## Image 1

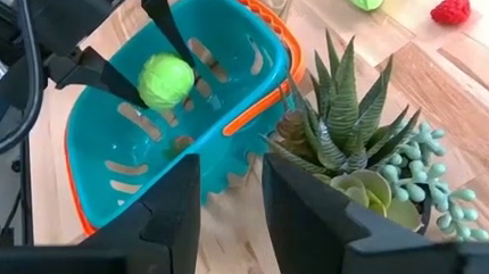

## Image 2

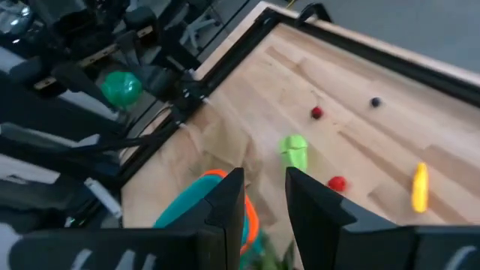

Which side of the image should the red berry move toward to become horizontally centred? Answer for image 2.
left
